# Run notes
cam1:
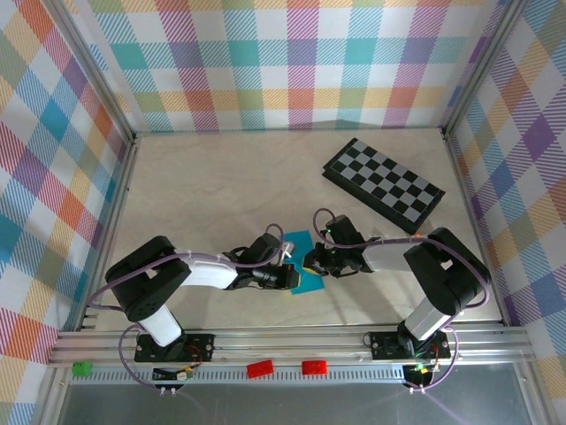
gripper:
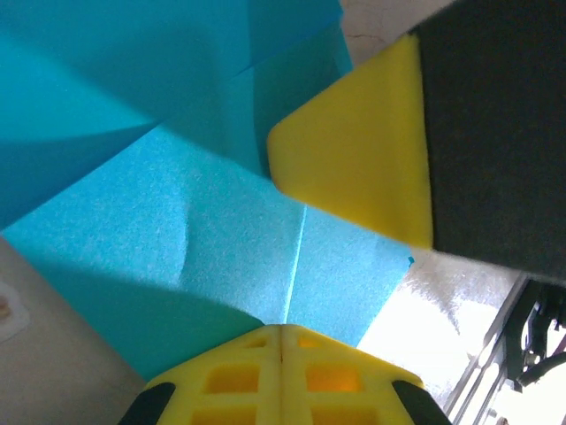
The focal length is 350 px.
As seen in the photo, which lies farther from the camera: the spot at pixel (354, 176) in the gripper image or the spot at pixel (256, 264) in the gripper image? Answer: spot at pixel (256, 264) in the gripper image
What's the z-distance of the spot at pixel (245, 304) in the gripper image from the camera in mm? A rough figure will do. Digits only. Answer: 84
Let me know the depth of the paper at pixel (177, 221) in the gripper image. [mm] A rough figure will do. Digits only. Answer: 70
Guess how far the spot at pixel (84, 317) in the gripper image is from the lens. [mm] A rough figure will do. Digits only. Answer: 61
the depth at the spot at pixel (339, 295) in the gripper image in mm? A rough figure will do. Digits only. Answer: 111
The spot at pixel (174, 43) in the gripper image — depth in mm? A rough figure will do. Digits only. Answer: 67
